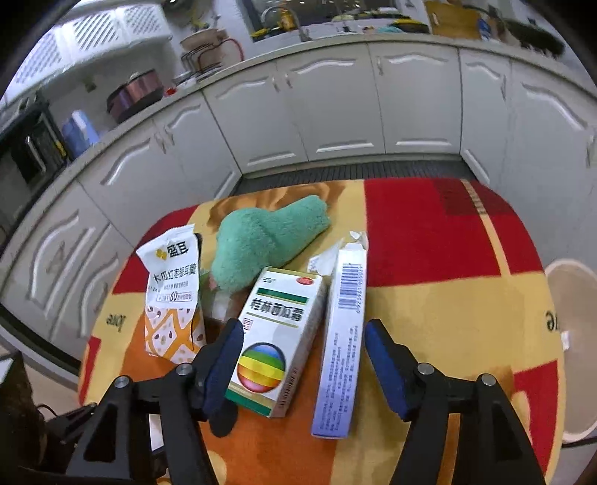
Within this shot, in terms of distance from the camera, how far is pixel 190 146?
94.0 cm

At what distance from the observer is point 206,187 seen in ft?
3.572

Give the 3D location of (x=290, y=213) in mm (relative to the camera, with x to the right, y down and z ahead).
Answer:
(-8, -45, 200)

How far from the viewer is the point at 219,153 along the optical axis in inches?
46.29

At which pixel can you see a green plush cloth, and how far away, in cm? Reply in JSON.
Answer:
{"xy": [261, 243], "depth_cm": 16.9}

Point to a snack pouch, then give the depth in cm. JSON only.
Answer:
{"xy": [174, 295], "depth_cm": 17.5}

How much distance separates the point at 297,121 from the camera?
1075 millimetres

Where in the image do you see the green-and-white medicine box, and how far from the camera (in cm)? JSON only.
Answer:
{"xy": [278, 343], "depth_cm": 14.0}

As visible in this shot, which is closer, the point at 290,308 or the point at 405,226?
the point at 290,308

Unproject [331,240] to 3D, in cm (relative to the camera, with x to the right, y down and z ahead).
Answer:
(2.9, -2.4, 21.8)

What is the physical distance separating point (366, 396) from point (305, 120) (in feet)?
4.180

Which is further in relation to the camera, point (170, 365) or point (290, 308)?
point (170, 365)

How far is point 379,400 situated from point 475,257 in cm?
14.4

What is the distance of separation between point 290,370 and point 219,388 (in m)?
0.062

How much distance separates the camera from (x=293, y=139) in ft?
3.854

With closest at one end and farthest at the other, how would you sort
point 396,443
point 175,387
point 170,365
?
point 175,387, point 396,443, point 170,365

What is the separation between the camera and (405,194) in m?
0.230

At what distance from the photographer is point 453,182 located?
0.732ft

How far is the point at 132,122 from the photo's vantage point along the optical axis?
1.879 feet

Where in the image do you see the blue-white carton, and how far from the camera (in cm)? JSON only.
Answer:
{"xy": [341, 351], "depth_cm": 11.1}

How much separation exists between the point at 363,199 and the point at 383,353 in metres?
0.192
